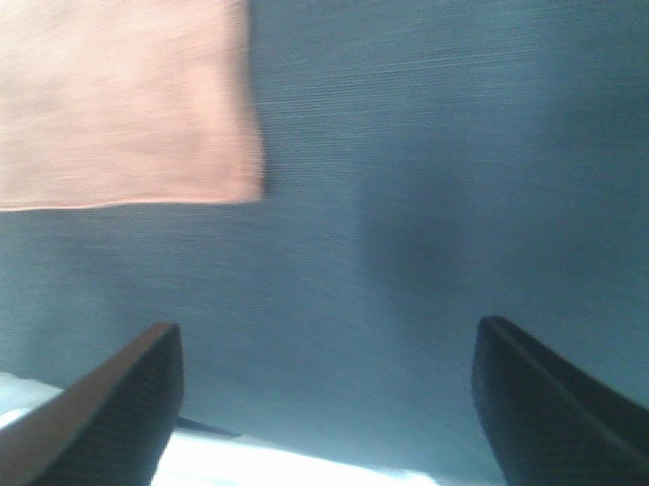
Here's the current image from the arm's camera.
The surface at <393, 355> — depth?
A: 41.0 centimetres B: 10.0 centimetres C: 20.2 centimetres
C
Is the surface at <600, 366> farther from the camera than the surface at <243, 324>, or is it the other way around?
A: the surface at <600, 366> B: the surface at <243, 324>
B
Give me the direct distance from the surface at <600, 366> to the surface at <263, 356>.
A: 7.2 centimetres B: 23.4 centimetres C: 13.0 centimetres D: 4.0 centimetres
C
